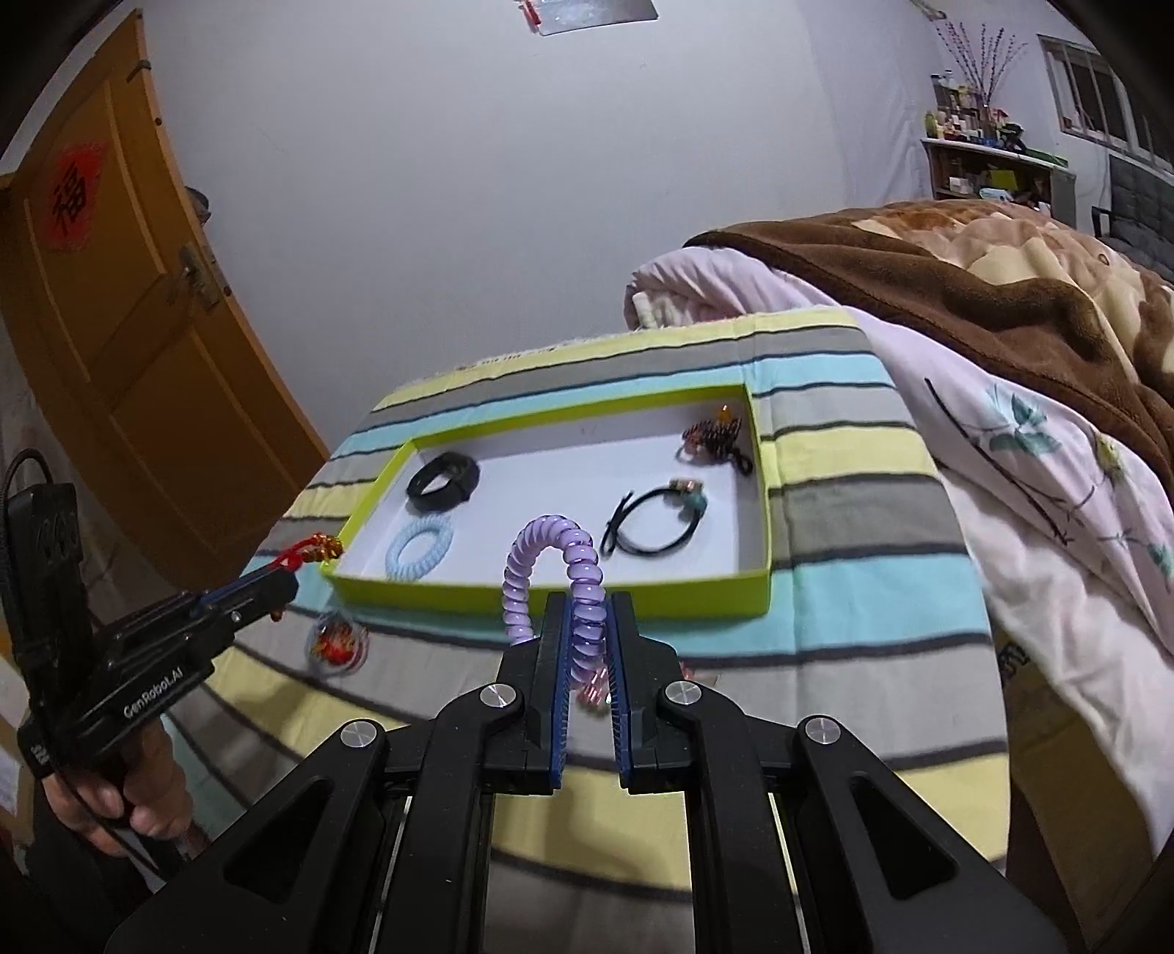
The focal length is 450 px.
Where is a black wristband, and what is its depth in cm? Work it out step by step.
Position in the image: (462, 472)
Edges: (413, 504), (476, 461)
Apparent size = sqrt((476 - 413)^2 + (504 - 461)^2) = 76 px
Real size ≈ 5.9 cm
Depth = focal length * real size / apparent size = 450 * 5.9 / 76 = 34.9 cm
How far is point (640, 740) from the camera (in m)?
0.067
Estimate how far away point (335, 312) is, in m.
1.160
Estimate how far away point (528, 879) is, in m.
0.130
